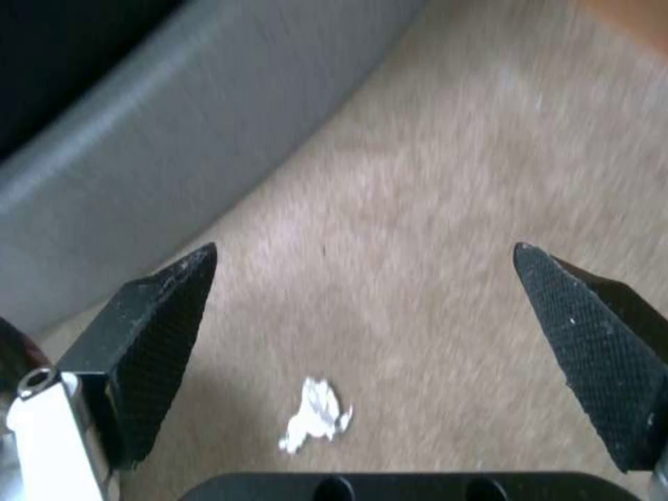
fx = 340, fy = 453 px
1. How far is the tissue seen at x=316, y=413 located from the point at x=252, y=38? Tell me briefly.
Approximately 30.2 centimetres.
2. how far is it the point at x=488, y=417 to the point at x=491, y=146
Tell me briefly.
Approximately 22.8 centimetres.
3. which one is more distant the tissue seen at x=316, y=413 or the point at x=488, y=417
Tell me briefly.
Farther: the tissue seen at x=316, y=413
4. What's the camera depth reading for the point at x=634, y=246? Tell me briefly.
About 31.7 centimetres.
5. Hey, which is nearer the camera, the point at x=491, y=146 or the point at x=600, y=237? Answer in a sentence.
The point at x=600, y=237 is the nearer one.
